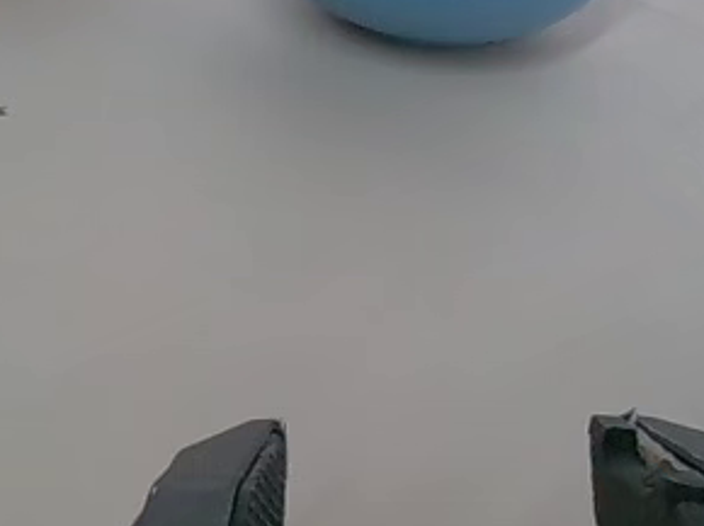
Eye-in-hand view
distance from camera to the surface at 316,81 - 27.8 cm
depth of the surface at 680,207 - 24.5 cm
more distant of the surface at 71,183 / the surface at 532,90 - The surface at 532,90
